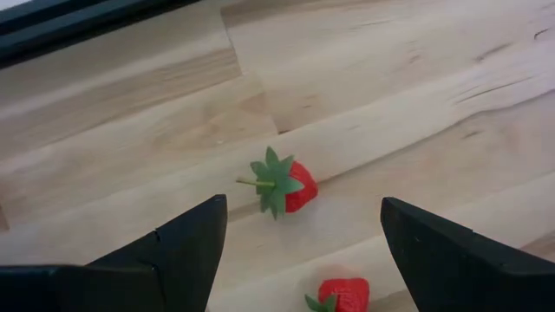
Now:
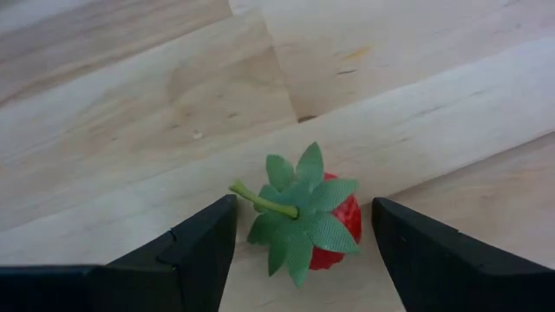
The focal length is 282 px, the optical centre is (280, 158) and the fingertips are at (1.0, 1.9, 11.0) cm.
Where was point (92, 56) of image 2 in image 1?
[161, 95]
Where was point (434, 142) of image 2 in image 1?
[357, 144]
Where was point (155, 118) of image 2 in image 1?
[195, 131]
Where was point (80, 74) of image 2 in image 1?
[152, 106]
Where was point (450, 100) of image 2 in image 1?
[365, 122]
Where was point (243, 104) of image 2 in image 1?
[247, 123]
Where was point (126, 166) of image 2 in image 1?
[175, 160]
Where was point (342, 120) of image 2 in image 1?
[304, 132]
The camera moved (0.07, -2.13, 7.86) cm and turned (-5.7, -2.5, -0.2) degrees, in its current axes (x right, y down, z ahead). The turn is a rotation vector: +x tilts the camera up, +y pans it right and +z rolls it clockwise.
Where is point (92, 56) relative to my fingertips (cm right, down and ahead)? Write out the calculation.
In image 1: (161, 95)
Lens distortion: small
Corrected for the turn = (161, 95) rotated by (5.7, 2.5, 0.2) degrees = (172, 66)
Parallax in x = 172 − 92 = 80 px
Pixels from centre = 172 − 280 = -108 px
Depth = (focal length × move right − pixels from centre × move ahead) / parallax = (282 × 0.07 − (-108) × 7.86) / 80 = (19.74 − (-848.88)) / 80 = 868.62 / 80 = 10.9 cm
Right of the camera = (x − centre x) × depth / focal length = (92 − 280) × 10.9 / 282 = -7.3 cm
Down from the camera = (y − centre y) × depth / focal length = (56 − 158) × 10.9 / 282 = -3.9 cm
Offset = (right, down, depth) − fingertips = (-7.3, -3.9, 10.9) − (1.0, 1.9, 11.0) = (-8.3, -5.8, -0.1) cm
Between the fingers? no
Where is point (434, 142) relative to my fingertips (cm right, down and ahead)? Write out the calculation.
In image 1: (357, 144)
Lens distortion: small
Corrected for the turn = (357, 144) rotated by (5.7, 2.5, 0.2) degrees = (371, 116)
Parallax in x = 371 − 434 = -63 px
Pixels from centre = 371 − 280 = 91 px
Depth = (focal length × move right − pixels from centre × move ahead) / parallax = (282 × 0.07 − 91 × 7.86) / (-63) = (19.74 − 715.26) / (-63) = -695.52 / (-63) = 11.0 cm
Right of the camera = (x − centre x) × depth / focal length = (434 − 280) × 11.0 / 282 = 6.0 cm
Down from the camera = (y − centre y) × depth / focal length = (142 − 158) × 11.0 / 282 = -0.6 cm
Offset = (right, down, depth) − fingertips = (6.0, -0.6, 11.0) − (1.0, 1.9, 11.0) = (5.0, -2.5, 0.0) cm
Between the fingers? no
